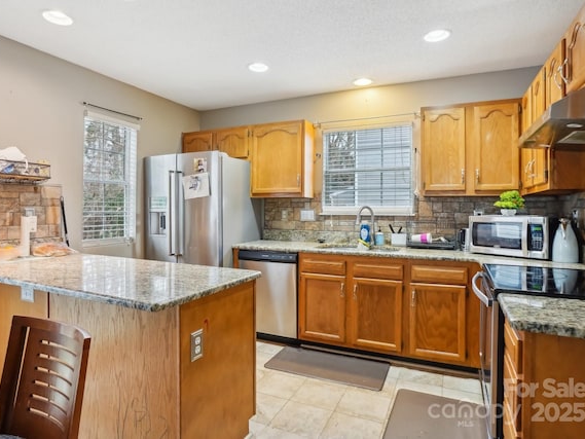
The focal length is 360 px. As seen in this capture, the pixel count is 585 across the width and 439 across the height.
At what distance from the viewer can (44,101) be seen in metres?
2.81

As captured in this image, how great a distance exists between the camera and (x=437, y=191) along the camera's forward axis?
3214mm

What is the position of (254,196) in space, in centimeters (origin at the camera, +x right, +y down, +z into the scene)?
(-41, -24, 390)

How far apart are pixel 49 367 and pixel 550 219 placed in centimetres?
311

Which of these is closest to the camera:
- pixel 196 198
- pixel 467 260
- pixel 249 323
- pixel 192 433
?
pixel 192 433

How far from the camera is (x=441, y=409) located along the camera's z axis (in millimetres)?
2343

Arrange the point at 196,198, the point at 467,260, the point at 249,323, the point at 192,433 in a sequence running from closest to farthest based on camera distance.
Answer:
the point at 192,433, the point at 249,323, the point at 467,260, the point at 196,198

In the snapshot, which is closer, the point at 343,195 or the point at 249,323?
the point at 249,323

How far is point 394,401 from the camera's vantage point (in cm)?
244

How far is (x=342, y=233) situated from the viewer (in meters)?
3.83

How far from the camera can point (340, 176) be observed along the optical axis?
3876mm

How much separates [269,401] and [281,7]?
2526 mm

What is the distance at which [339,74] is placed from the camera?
10.9ft

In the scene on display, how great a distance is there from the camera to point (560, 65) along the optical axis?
2054mm

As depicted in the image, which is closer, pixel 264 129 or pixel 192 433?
pixel 192 433

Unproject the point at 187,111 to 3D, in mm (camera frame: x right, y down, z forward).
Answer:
(-1273, -1309, 4355)

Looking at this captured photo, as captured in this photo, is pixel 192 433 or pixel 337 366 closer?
pixel 192 433

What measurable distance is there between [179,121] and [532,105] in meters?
3.44

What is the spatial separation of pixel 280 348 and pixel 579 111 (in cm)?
277

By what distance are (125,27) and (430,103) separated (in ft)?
8.72

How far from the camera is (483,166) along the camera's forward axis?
3.06 metres

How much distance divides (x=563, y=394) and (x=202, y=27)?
2.70 metres

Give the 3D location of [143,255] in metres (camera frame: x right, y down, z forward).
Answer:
(-1.57, 0.38, 3.76)
